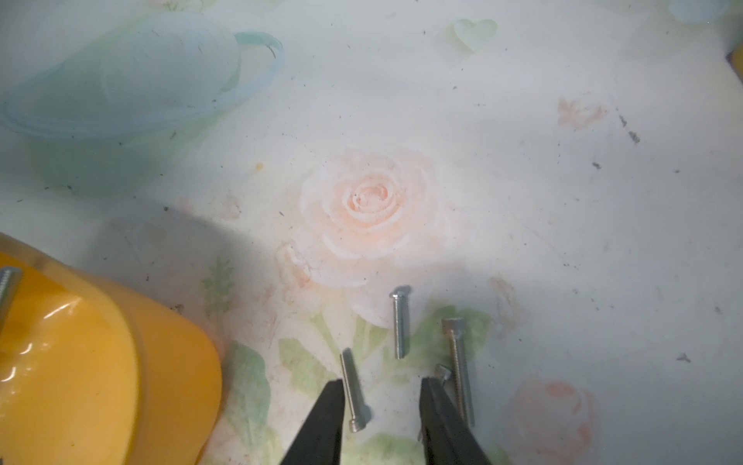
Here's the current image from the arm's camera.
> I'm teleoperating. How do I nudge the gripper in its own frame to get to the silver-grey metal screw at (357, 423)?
left by 0.4 inches / down by 1.9 inches / forward by 0.7 inches
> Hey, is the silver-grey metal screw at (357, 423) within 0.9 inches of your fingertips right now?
no
